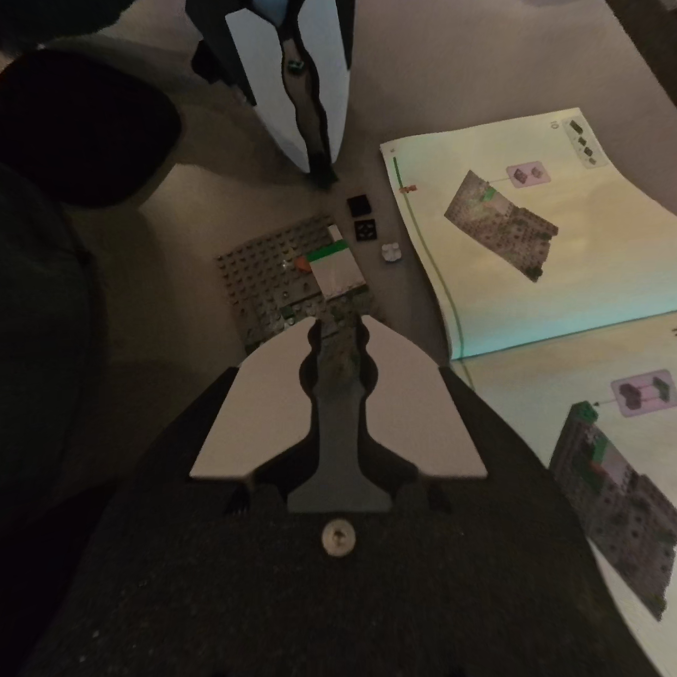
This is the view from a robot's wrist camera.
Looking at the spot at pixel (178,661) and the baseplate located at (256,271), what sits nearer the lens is the spot at pixel (178,661).
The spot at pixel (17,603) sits 15.1 centimeters from the camera.
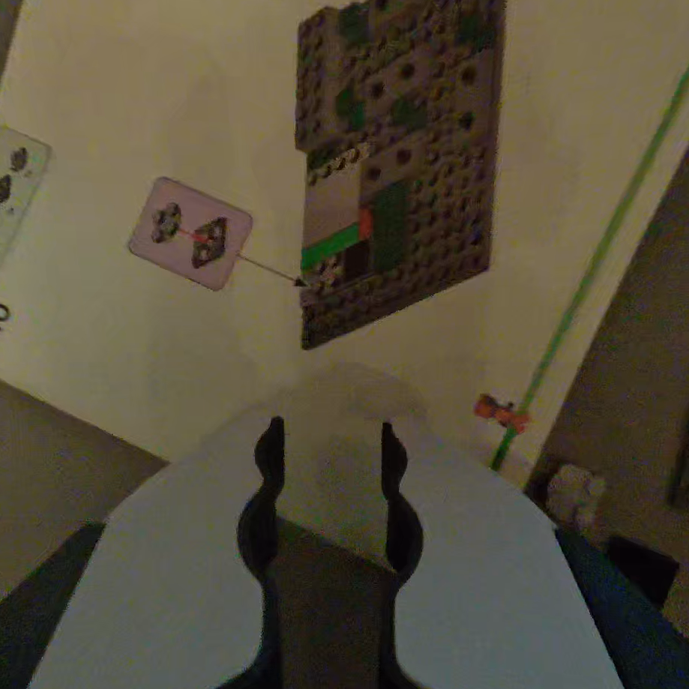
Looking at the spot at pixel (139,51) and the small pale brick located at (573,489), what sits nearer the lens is the small pale brick located at (573,489).
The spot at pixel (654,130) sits 16.7 centimeters from the camera.
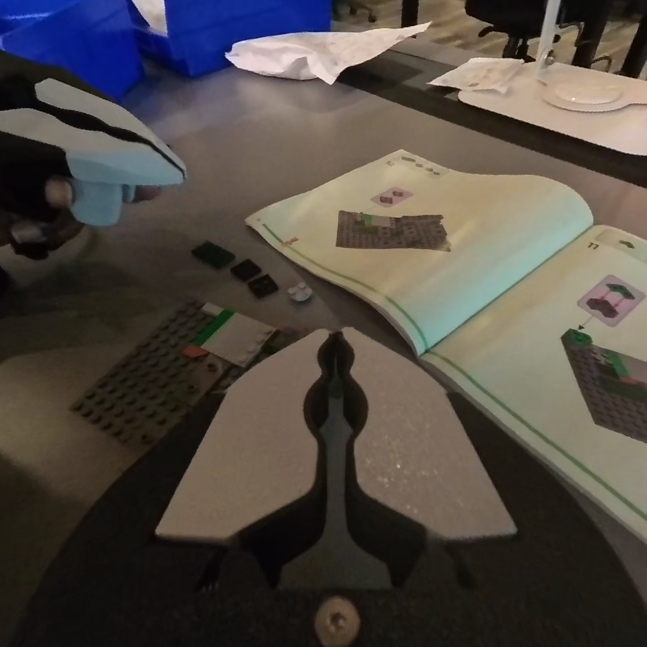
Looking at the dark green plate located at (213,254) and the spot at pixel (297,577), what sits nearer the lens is the spot at pixel (297,577).
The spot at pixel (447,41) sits 315.8 centimeters from the camera.
